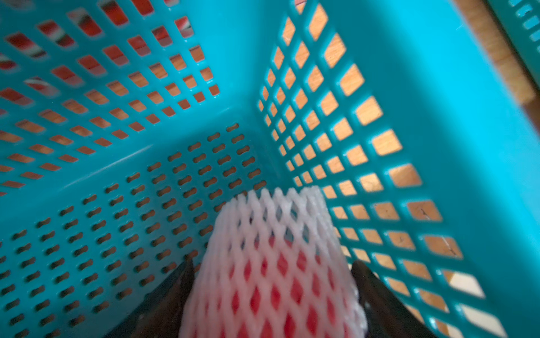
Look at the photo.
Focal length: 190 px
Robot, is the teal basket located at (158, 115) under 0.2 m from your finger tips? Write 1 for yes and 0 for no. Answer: 1
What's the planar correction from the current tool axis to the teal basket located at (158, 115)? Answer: 0.073 m to the left, then 0.059 m up
